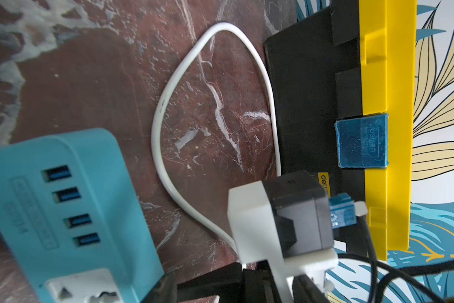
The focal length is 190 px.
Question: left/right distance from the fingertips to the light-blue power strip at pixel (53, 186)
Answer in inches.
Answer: Left by 3.0 in.

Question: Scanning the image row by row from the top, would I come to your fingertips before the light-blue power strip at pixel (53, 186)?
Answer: No.

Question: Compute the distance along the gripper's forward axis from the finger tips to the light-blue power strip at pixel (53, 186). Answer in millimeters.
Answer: ~8 mm.

